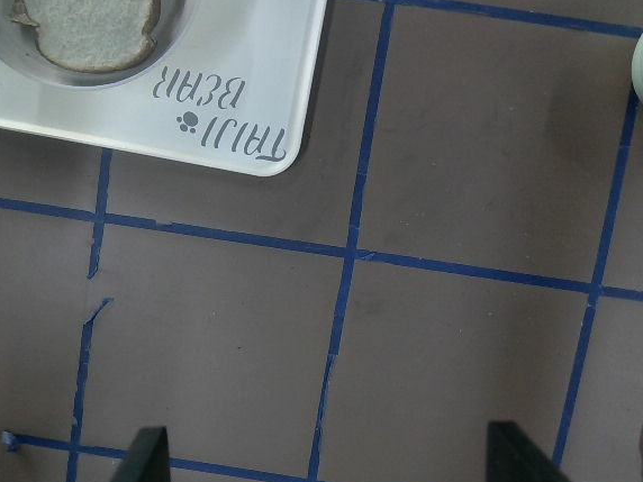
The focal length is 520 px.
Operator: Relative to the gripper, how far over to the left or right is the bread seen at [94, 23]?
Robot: 6.3 in to the left
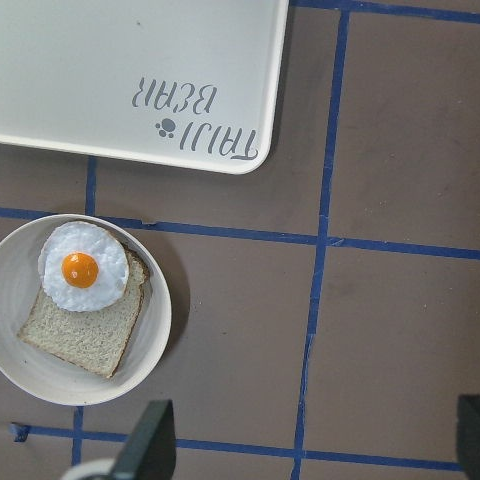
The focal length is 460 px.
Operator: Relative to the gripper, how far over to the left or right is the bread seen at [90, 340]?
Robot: 8.2 in to the left
